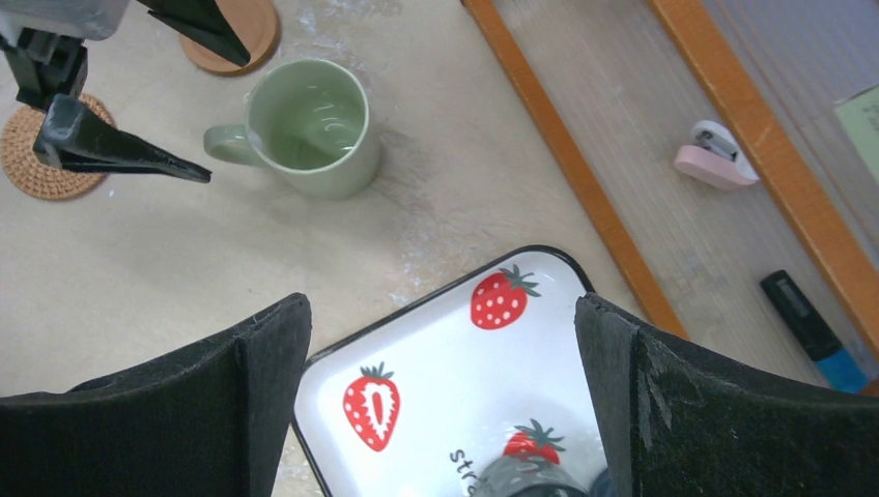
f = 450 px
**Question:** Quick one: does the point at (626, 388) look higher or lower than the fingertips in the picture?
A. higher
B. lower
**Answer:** B

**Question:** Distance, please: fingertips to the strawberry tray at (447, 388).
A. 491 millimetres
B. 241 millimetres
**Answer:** B

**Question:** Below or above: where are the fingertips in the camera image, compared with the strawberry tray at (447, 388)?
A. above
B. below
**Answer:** A

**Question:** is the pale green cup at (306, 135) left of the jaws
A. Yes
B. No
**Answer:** A

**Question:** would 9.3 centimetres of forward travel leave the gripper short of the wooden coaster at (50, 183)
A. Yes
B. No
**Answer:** A

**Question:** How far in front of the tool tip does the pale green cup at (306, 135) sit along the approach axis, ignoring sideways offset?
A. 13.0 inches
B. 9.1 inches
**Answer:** B

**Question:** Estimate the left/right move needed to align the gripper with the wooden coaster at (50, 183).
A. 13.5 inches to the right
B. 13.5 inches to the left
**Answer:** B

